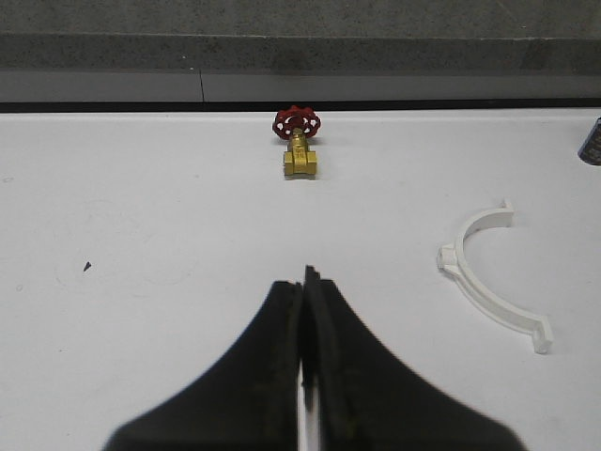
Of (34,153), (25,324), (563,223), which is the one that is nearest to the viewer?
(25,324)

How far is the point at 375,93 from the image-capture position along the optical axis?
0.57m

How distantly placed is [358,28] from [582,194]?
295 mm

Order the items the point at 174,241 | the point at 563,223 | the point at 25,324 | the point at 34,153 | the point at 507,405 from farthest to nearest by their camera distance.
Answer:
1. the point at 34,153
2. the point at 563,223
3. the point at 174,241
4. the point at 25,324
5. the point at 507,405

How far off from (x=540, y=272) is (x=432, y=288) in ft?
0.33

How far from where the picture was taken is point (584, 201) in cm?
46.9

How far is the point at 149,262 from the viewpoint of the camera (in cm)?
39.5

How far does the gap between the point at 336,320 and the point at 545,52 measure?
53.8cm

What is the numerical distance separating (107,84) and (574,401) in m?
0.54

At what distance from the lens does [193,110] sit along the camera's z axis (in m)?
0.56

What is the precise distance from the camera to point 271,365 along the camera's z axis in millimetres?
79

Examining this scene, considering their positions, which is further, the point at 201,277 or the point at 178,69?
the point at 178,69

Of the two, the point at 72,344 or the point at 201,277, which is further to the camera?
the point at 201,277

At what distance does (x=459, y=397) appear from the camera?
323 mm

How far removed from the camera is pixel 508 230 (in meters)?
0.44

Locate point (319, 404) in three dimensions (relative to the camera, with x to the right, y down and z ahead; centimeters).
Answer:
(0.3, 3.2, 7.4)

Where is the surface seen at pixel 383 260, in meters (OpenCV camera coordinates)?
(0.073, 0.050, 0.407)

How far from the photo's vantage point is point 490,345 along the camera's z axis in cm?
35.3

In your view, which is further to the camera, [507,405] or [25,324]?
[25,324]

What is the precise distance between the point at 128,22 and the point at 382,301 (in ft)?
1.29

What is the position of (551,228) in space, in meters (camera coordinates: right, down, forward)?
(0.238, 0.023, 0.441)

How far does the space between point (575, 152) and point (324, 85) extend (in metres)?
0.30

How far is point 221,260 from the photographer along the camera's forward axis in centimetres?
40.0
